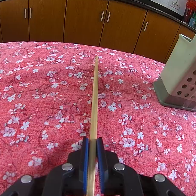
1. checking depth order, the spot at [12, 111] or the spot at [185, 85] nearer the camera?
spot at [12, 111]
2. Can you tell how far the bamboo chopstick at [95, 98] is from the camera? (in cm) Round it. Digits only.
15
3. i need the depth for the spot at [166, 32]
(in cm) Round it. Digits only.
114
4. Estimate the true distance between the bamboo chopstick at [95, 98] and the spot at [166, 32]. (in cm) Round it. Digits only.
143
